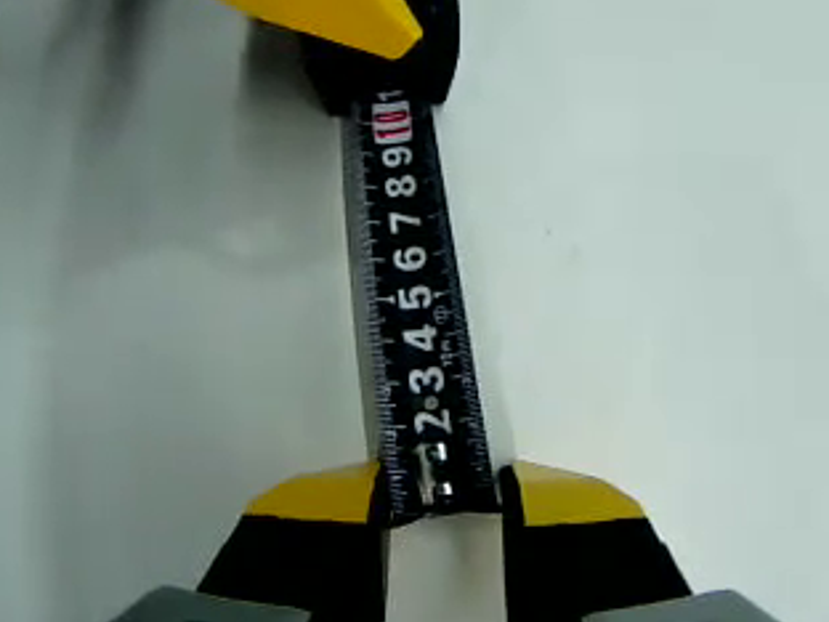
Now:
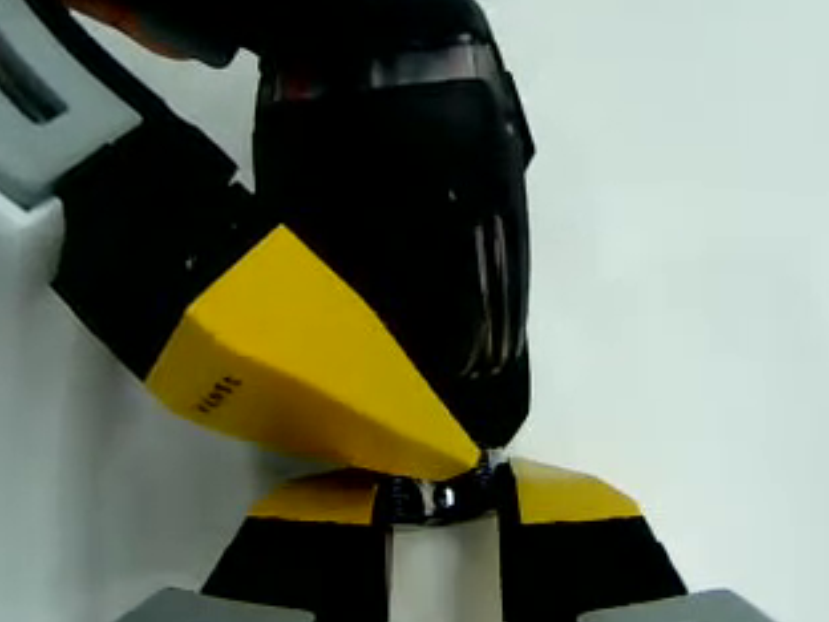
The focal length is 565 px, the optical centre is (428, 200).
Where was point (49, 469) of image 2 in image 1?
[60, 178]
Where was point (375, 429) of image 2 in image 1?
[349, 1]
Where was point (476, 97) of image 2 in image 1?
out of view
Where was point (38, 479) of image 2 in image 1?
[49, 189]
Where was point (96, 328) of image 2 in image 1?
out of view
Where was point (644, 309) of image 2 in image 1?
[563, 39]
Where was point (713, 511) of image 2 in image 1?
[622, 191]
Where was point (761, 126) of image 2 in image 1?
out of view
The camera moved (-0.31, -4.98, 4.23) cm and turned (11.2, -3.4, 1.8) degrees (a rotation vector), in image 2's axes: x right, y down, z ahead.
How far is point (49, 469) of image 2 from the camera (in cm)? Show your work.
Match in image 1: (60, 178)
Lens distortion: too large to triangulate
Depth ≈ 12.2 cm
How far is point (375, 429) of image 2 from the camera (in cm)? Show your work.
Match in image 1: (349, 1)
Lens distortion: too large to triangulate
Depth ≈ 7.3 cm
